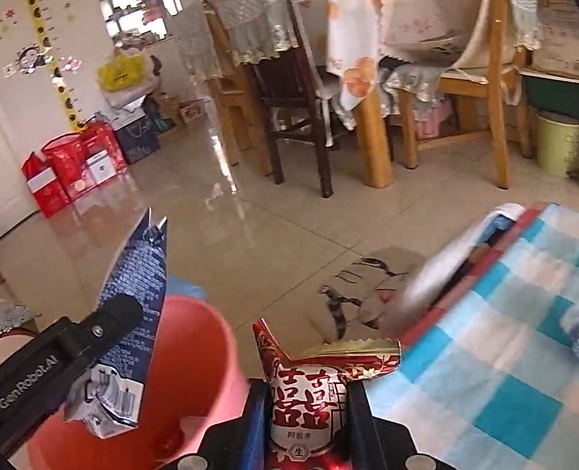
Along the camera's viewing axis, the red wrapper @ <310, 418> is 10.0 centimetres out.
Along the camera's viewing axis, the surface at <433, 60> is 128.3 centimetres out.
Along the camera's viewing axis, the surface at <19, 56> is 230.8 centimetres out.
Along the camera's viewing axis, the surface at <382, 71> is 137.4 centimetres out.
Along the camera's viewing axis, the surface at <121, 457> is 35.7 centimetres out.
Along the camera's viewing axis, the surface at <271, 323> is 104.0 centimetres out.
